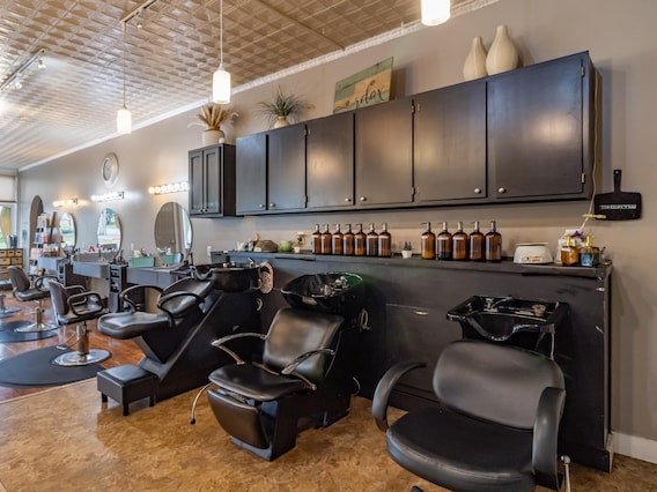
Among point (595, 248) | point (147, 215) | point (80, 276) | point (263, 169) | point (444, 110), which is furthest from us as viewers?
point (80, 276)

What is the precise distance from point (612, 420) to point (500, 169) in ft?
5.65

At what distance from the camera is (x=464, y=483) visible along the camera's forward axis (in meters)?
1.54

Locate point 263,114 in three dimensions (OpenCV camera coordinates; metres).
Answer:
(-0.75, -1.50, 4.60)

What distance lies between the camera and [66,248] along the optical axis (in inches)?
320

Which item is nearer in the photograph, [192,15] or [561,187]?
[561,187]

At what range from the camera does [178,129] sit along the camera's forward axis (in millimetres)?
5554

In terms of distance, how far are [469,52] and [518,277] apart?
1.74 meters

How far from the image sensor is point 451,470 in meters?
1.57

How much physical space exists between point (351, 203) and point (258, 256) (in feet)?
3.92

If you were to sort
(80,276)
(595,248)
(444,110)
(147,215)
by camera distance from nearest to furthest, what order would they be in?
1. (595,248)
2. (444,110)
3. (147,215)
4. (80,276)

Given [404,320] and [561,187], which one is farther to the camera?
[404,320]

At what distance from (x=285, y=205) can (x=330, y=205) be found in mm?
550

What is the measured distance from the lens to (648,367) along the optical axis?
96.5 inches

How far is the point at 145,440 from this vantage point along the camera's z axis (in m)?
2.59

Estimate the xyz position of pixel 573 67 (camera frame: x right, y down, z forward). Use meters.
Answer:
(1.41, -1.03, 2.38)

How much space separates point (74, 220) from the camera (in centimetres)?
800

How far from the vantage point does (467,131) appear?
9.10ft

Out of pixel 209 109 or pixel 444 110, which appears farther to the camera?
pixel 209 109

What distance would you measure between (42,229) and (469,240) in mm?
9675

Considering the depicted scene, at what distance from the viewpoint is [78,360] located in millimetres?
4132

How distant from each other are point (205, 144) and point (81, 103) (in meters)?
2.06

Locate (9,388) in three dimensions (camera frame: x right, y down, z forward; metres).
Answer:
(-2.77, 1.24, 3.44)
